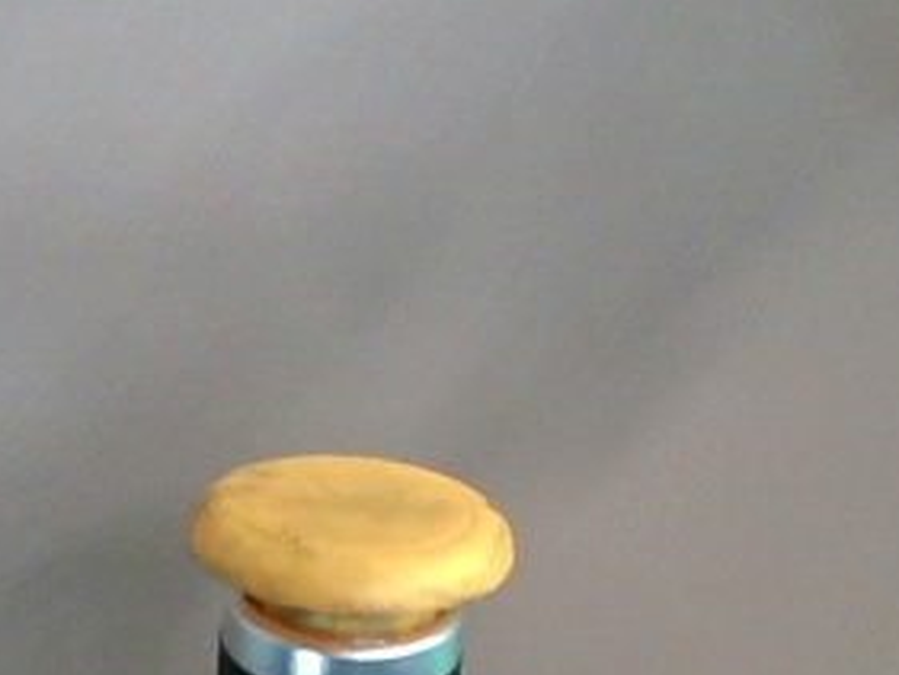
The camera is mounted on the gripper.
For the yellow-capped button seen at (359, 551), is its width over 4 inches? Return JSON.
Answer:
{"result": false}
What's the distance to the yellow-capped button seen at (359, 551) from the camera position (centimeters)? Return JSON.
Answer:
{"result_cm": 13.7}
